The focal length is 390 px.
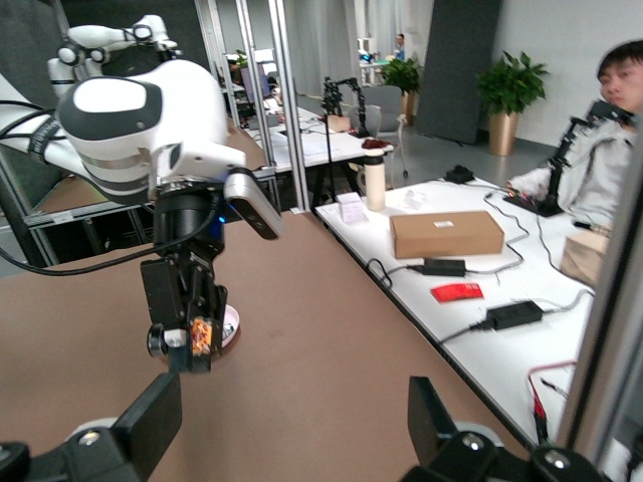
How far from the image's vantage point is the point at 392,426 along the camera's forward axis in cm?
63.7

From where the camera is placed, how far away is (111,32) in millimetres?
2276

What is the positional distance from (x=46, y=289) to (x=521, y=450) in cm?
128.0

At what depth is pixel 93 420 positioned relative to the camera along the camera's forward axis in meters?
0.71

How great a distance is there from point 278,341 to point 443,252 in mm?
530

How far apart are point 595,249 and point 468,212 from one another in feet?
1.18

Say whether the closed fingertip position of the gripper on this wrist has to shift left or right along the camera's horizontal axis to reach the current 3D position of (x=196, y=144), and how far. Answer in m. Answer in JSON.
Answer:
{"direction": "left", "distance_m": 0.118}

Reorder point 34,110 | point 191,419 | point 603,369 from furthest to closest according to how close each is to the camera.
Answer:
1. point 191,419
2. point 34,110
3. point 603,369

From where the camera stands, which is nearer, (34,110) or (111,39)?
(34,110)

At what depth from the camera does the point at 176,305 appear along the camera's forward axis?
0.37 m

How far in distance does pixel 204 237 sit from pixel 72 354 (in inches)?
27.73

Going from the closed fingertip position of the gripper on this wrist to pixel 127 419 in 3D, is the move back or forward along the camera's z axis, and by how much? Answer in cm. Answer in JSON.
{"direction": "back", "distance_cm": 4.7}

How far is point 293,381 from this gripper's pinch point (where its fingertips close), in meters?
0.62

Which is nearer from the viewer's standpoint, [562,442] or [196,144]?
[196,144]

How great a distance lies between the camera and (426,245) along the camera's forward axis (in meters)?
1.08

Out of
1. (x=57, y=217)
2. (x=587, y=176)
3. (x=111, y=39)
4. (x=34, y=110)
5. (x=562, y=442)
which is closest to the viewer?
(x=562, y=442)

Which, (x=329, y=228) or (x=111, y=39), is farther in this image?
(x=111, y=39)

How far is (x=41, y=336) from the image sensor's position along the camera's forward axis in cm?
94.9

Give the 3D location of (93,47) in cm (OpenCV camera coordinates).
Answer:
(-137.2, -116.4, 229.5)

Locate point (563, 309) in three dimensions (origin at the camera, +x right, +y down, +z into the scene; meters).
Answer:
(0.526, 0.148, 0.849)

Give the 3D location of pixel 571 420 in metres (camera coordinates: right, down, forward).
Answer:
(0.269, 0.193, 0.418)

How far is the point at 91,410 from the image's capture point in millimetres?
728

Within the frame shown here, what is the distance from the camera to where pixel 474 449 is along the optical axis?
0.330 ft

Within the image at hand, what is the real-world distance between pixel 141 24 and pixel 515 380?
8.375ft

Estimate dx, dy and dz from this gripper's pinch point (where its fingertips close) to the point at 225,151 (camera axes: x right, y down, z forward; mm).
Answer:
(-91, -154, 236)

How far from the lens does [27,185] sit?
6.231 feet

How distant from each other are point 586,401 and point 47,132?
0.69 metres
